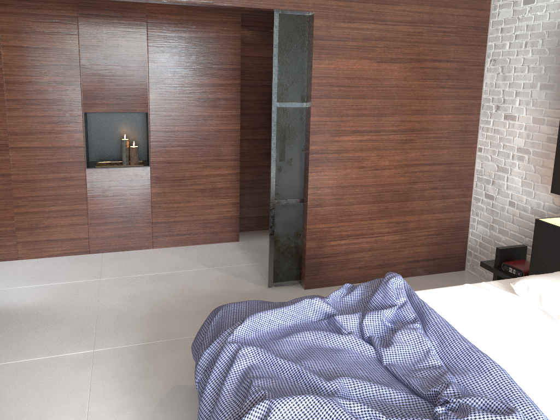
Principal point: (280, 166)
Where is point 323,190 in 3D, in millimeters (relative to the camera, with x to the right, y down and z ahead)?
(332, 181, 3692)

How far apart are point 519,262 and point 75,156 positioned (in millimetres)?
3689

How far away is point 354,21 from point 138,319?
2591 mm

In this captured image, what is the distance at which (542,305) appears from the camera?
252 centimetres

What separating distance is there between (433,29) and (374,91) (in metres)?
0.68

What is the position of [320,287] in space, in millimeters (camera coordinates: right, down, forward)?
(319, 957, 3837)

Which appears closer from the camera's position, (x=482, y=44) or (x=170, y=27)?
(x=482, y=44)

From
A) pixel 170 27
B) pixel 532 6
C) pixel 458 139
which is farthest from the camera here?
pixel 170 27

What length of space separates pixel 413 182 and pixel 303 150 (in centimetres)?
97

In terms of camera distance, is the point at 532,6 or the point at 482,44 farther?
the point at 482,44

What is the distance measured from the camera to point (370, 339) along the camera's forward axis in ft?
6.90

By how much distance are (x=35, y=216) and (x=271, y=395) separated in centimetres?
339

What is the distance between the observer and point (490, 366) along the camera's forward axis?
70.3 inches

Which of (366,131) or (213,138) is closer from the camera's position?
(366,131)

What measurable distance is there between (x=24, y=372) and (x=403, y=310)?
2087 mm

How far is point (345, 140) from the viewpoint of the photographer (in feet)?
12.0

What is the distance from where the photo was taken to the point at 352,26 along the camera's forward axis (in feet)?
11.6

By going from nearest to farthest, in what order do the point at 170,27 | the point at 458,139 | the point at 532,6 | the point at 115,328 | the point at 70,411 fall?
1. the point at 70,411
2. the point at 115,328
3. the point at 532,6
4. the point at 458,139
5. the point at 170,27

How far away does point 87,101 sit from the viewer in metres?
4.20

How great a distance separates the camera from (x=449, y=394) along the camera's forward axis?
5.36 ft

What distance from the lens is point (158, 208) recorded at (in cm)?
456

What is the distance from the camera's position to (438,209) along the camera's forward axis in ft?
13.3

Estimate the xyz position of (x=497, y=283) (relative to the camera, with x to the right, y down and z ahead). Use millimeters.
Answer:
(1325, 706, 2937)
